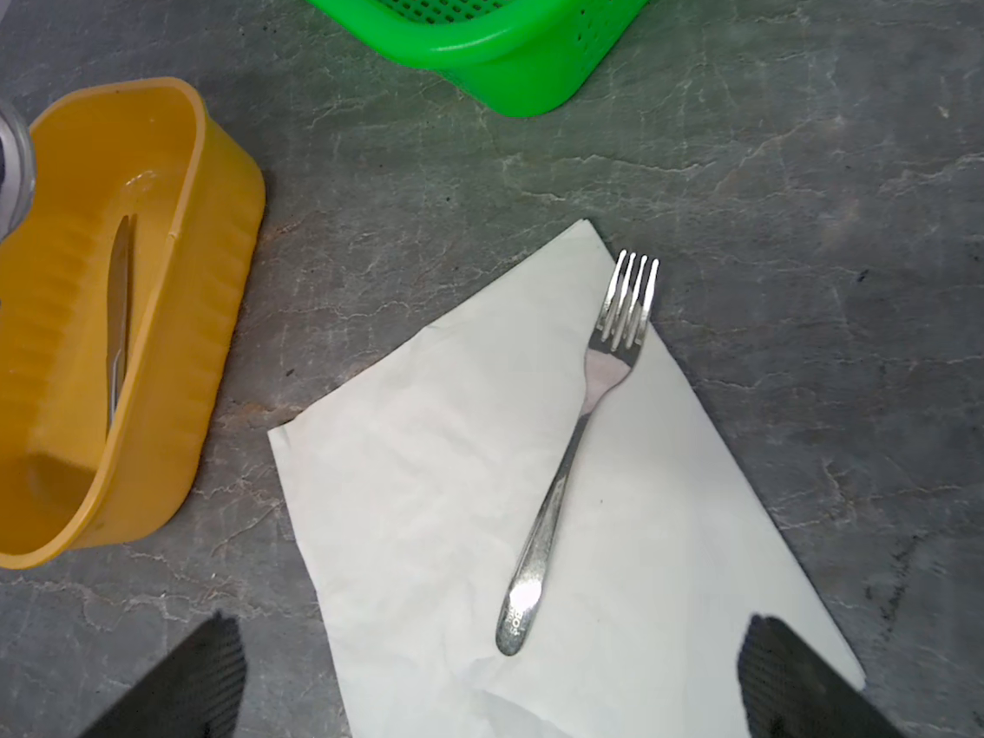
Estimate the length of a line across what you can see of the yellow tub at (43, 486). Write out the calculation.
Real size: about 23.8 cm
Opposite edges: (38, 564), (166, 78)
Size in the image = sqrt((166 - 38)^2 + (564 - 78)^2) = 503 px
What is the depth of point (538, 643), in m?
0.236
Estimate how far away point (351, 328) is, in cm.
31.6
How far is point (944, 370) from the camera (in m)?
0.217
